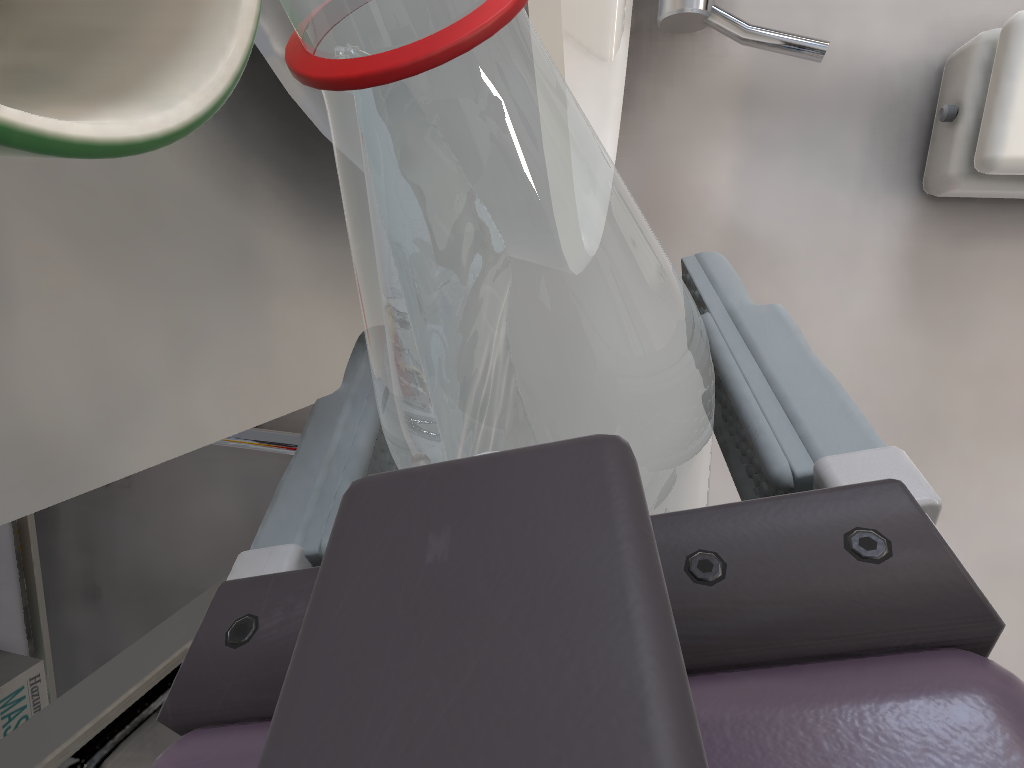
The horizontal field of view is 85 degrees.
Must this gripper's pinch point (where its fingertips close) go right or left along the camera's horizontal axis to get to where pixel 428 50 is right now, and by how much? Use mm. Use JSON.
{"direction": "left", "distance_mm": 17}

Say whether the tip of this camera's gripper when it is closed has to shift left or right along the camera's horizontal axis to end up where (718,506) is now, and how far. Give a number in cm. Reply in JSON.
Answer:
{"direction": "right", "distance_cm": 1.8}

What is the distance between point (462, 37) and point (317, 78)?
17 millimetres

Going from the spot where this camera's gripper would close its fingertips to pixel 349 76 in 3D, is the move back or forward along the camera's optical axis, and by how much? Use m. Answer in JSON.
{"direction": "back", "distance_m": 0.098}

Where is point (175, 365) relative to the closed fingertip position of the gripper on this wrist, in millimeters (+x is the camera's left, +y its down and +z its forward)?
(129, 8, 43)

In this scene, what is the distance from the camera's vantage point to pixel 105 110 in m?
0.08

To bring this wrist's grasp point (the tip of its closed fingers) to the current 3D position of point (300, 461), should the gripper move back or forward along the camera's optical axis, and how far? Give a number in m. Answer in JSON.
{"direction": "back", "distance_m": 0.041}

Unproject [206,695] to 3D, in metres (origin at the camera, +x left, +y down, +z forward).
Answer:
(0.038, 0.039, 0.069)

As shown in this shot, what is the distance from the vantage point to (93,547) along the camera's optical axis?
72.9cm

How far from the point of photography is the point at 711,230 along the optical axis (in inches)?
19.70

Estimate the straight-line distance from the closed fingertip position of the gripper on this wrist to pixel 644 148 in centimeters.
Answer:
41.0

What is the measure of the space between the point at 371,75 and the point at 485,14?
0.54 inches

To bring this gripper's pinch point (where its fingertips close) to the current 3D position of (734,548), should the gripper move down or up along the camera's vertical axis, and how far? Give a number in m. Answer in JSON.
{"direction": "down", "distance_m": 0.034}

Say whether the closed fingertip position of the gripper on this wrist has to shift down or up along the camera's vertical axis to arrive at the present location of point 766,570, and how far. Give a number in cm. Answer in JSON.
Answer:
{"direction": "down", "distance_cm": 3.6}

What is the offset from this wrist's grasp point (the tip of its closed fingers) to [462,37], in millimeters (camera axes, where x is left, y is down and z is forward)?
(14, -22, -100)

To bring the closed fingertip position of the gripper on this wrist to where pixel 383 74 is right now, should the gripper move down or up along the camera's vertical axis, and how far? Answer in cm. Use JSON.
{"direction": "up", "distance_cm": 1.8}

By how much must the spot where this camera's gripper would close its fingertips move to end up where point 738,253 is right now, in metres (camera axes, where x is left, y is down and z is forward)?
(-0.195, -0.103, 0.342)

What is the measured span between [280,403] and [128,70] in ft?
0.64

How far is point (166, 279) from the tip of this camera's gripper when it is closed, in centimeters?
13.5

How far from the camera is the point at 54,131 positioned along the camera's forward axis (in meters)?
0.06
